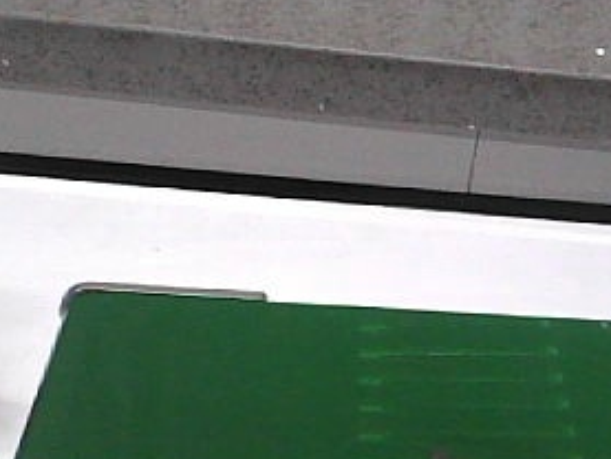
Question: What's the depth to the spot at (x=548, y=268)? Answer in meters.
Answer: 0.592 meters or so.

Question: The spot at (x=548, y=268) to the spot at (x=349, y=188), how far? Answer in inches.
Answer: Roughly 5.0 inches.

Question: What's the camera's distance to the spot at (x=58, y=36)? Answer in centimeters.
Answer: 59.7 centimeters or so.

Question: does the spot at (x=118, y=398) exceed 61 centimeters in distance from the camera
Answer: no

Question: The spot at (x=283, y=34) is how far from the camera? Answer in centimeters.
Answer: Estimated at 59.9 centimeters.

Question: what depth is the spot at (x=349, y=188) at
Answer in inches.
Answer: Depth: 25.3 inches.

